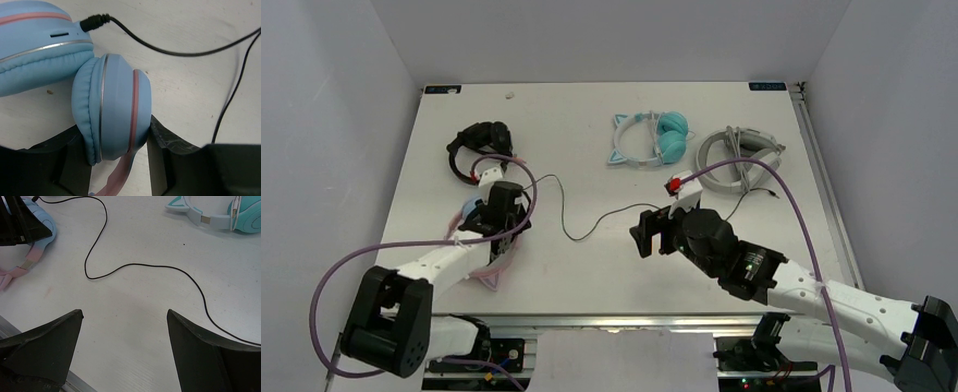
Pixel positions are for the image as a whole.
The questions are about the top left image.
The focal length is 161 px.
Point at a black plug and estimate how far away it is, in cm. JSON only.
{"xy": [94, 22], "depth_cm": 10.7}
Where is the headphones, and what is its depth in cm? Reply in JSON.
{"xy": [116, 110], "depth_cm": 10.0}
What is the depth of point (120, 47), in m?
0.17
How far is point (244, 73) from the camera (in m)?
0.19
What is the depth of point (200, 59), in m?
0.18
